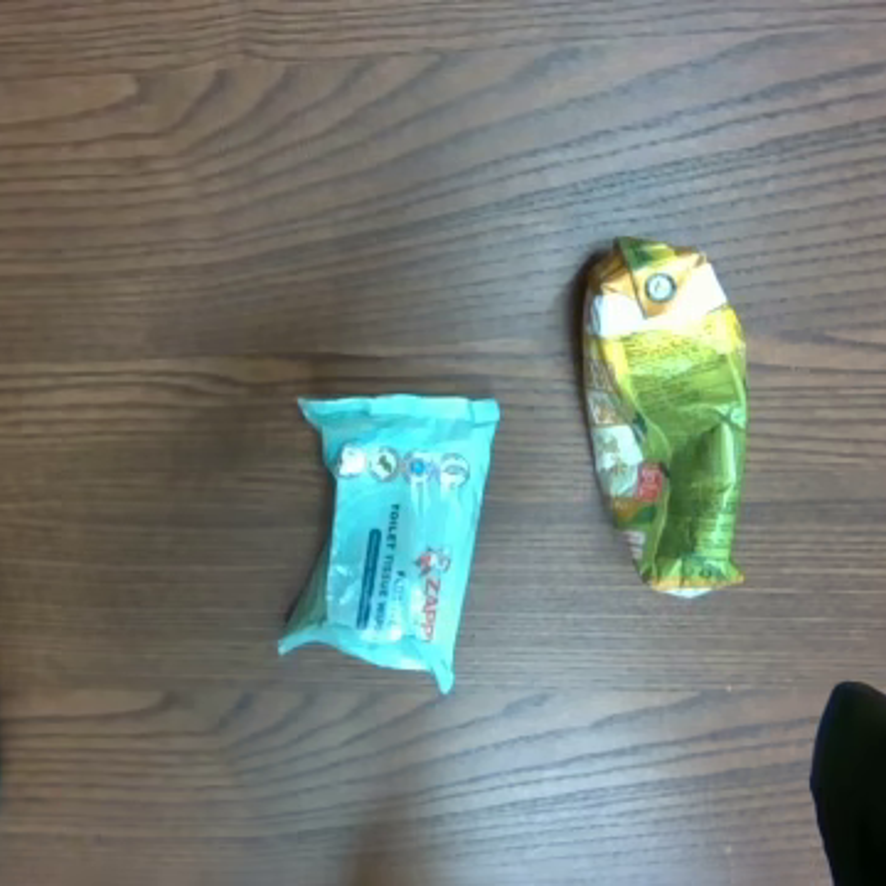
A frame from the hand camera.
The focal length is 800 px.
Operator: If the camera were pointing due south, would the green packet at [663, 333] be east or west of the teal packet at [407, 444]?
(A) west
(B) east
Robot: (A) west
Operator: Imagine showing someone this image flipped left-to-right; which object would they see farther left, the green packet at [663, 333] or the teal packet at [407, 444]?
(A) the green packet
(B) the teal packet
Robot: (A) the green packet
